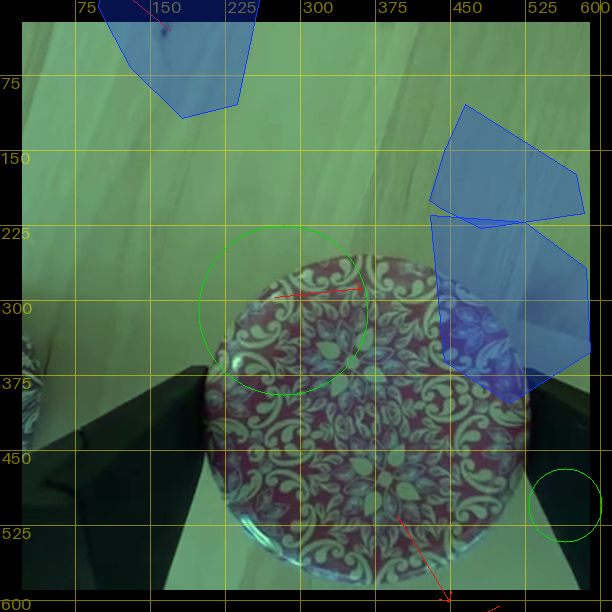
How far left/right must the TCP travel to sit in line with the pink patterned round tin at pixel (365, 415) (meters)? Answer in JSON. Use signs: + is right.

{"right_m": -0.002}

